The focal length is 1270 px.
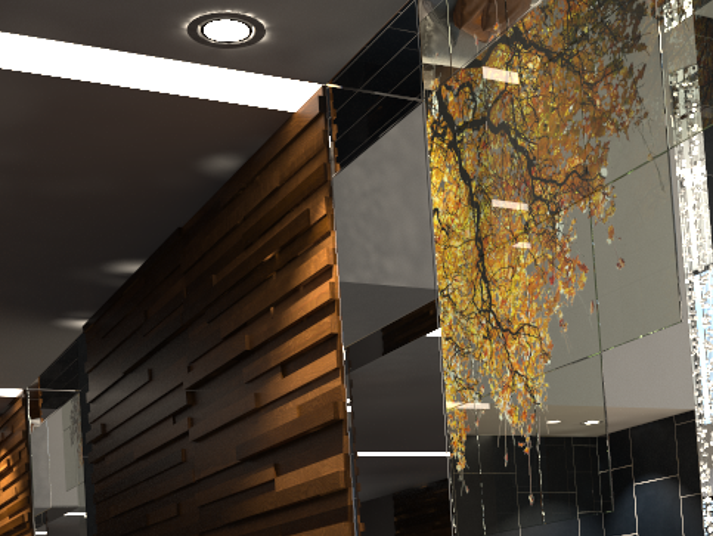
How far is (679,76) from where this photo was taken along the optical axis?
13.9ft

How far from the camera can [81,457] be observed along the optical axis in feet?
24.6

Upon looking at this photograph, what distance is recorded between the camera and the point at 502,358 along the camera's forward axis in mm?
5100

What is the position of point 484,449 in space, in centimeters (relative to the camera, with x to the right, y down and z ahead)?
(52, 73, 517)

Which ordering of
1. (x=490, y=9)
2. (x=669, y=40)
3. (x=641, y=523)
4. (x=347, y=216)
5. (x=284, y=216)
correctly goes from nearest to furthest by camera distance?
(x=490, y=9)
(x=347, y=216)
(x=284, y=216)
(x=669, y=40)
(x=641, y=523)

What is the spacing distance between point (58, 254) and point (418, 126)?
6.09 feet

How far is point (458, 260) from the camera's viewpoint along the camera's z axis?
5491 mm

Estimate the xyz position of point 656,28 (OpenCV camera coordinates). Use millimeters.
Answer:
(989, -768, 4384)

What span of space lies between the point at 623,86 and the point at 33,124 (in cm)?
193

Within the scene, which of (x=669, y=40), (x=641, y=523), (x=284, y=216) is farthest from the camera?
(x=641, y=523)

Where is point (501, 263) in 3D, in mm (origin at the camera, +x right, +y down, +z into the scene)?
(576, -16, 5167)

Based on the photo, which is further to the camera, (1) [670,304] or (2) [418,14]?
(1) [670,304]

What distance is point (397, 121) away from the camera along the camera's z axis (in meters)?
3.79

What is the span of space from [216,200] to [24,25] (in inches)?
48.8

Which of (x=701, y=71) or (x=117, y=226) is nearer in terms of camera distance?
(x=701, y=71)

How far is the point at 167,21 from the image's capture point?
11.0 feet

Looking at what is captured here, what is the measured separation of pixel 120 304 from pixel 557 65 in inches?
81.1

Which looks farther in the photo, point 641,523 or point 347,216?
point 641,523

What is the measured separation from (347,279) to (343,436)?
0.43m

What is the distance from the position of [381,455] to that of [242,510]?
0.78 metres

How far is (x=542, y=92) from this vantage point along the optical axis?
4.99 metres

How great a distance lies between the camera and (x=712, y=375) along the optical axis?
31.7 feet

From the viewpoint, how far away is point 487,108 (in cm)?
536
